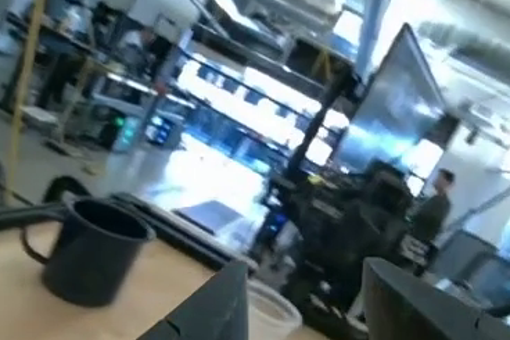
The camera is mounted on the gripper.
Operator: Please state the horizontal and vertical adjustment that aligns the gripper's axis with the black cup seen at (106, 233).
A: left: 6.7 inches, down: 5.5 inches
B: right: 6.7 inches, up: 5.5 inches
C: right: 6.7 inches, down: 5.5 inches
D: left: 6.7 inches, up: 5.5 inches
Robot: A
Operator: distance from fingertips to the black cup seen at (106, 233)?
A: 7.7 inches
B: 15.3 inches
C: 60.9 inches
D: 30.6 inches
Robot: B
